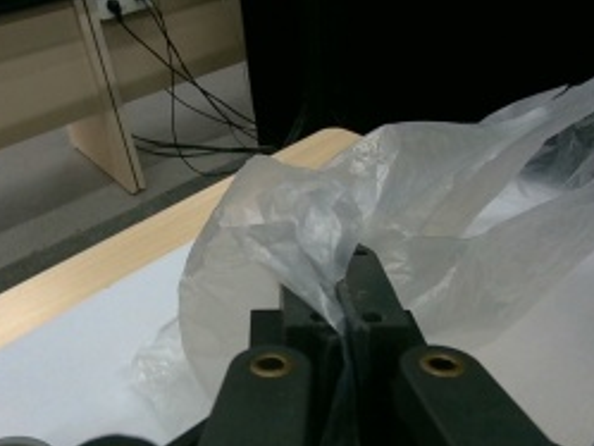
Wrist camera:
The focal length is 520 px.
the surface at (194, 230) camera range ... 0.57 m.
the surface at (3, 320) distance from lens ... 0.48 m.
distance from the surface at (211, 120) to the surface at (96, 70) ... 0.64 m.
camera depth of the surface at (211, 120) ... 2.19 m.
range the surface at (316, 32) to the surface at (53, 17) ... 0.75 m.
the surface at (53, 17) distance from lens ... 1.47 m.
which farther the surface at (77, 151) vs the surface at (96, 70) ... The surface at (77, 151).
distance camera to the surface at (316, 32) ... 1.46 m.
